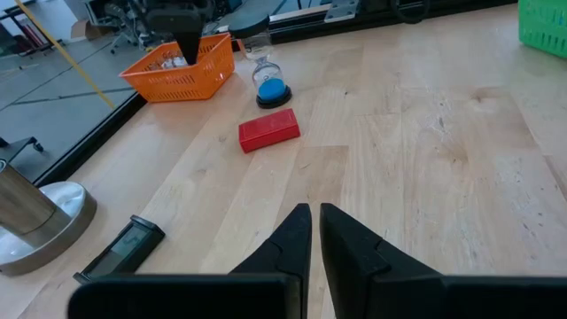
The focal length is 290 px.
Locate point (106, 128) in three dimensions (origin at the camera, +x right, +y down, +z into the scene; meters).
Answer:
(-0.259, -0.049, 0.412)

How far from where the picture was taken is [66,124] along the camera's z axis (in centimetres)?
265.1

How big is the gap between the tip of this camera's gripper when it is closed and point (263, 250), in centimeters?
4.4

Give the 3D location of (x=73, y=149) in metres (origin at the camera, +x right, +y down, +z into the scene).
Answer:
(-0.284, -0.017, 0.380)

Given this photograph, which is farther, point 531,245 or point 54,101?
point 54,101

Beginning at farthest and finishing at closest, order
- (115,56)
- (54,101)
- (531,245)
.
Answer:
(115,56) → (54,101) → (531,245)

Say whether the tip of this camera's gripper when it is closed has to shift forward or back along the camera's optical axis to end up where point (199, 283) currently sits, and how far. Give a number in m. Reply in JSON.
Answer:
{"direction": "back", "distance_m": 0.075}

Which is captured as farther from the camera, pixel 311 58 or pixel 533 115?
pixel 311 58

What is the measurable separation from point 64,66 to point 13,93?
72.2 centimetres

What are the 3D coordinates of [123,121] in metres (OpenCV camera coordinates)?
(-0.247, -0.061, 0.434)

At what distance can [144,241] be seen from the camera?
0.23m

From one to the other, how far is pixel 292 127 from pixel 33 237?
0.26 m

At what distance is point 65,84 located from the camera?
11.924 ft

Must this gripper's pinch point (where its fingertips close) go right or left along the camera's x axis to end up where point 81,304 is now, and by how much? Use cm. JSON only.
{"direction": "left", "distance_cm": 3.6}

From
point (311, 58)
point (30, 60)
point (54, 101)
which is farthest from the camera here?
point (30, 60)

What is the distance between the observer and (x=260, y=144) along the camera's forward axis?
29.4cm

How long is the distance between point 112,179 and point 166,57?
250mm

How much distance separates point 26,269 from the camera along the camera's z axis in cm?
25.1

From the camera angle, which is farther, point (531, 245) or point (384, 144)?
point (384, 144)

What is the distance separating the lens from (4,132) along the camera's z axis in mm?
2898

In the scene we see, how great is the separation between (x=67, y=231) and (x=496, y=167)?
36.4cm

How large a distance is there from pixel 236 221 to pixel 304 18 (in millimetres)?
425

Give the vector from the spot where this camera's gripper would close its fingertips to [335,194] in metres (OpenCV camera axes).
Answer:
(0.029, 0.006, 0.117)

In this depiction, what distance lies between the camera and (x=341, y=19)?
0.46m

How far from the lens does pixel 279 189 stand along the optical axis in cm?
24.8

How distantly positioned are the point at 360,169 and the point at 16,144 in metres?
3.18

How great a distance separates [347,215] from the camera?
0.09m
